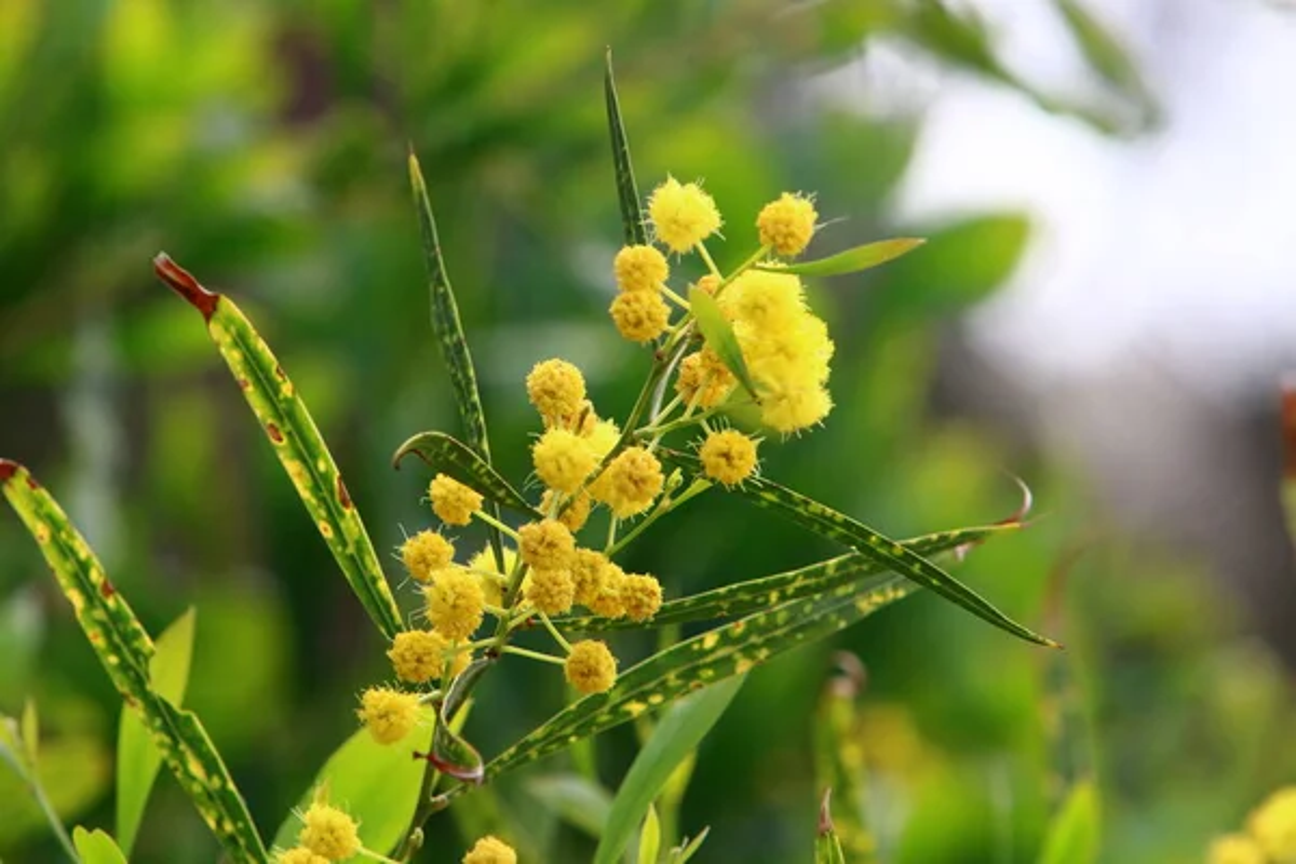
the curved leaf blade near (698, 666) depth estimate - 32.0 cm
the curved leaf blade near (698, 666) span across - 0.6 cm
